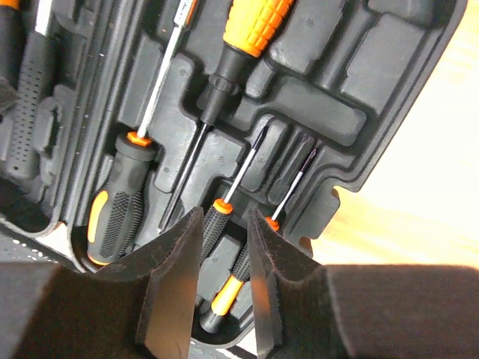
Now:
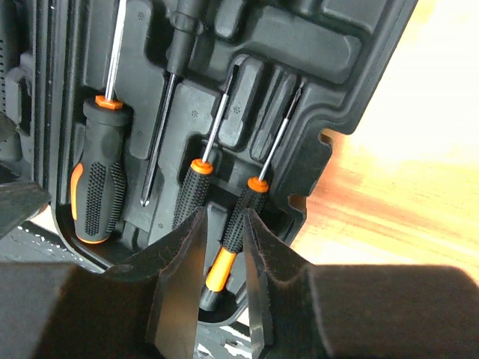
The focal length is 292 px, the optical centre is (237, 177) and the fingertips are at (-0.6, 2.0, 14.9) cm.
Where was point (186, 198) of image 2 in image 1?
[205, 233]
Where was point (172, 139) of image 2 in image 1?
[197, 178]
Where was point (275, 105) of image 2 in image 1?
[293, 160]
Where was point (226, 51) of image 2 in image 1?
[252, 107]
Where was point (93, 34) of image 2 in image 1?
[135, 80]
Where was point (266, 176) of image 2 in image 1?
[279, 218]
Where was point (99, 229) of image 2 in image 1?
[113, 252]
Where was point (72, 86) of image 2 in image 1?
[108, 122]
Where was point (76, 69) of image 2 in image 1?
[114, 108]
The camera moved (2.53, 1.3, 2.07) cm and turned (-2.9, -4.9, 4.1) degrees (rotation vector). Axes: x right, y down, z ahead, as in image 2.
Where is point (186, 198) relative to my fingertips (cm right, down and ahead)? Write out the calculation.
Match in image 1: (205, 233)
Lens distortion: small
With the camera's turn undone = (205, 233) rotated by (2.9, 4.9, -4.1) degrees = (234, 219)
Shift in x = 234 − 186 = 48 px
Pixels from centre = 234 − 237 = -3 px
Depth = (focal length × move right − pixels from centre × move ahead) ÷ shift = (292 × 2.53 − (-3) × 2.07) ÷ 48 = (738.76 − (-6.21)) ÷ 48 = 744.97 ÷ 48 = 15.5 cm
Right of the camera = (x − centre x) × depth ÷ focal length = (186 − 237) × 15.5 ÷ 292 = -2.7 cm
Down from the camera = (y − centre y) × depth ÷ focal length = (198 − 177) × 15.5 ÷ 292 = 1.1 cm
From the fingertips = (right, down, depth) − fingertips = (-2.7, 1.1, 15.5) − (-0.6, 2.0, 14.9) = (-2.1, -0.9, 0.6) cm
Would the fingertips close on that exact spot? maybe
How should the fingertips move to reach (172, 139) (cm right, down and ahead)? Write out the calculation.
Match in image 1: (197, 178)
Lens distortion: small
With the camera's turn undone = (197, 178) rotated by (2.9, 4.9, -4.1) degrees = (222, 165)
Shift in x = 222 − 172 = 50 px
Pixels from centre = 222 − 237 = -15 px
Depth = (focal length × move right − pixels from centre × move ahead) ÷ shift = (292 × 2.53 − (-15) × 2.07) ÷ 50 = (738.76 − (-31.05)) ÷ 50 = 769.81 ÷ 50 = 15.4 cm
Right of the camera = (x − centre x) × depth ÷ focal length = (172 − 237) × 15.4 ÷ 292 = -3.4 cm
Down from the camera = (y − centre y) × depth ÷ focal length = (139 − 177) × 15.4 ÷ 292 = -2.0 cm
From the fingertips = (right, down, depth) − fingertips = (-3.4, -2.0, 15.4) − (-0.6, 2.0, 14.9) = (-2.8, -4.0, 0.5) cm
Would the fingertips close on that exact spot? no
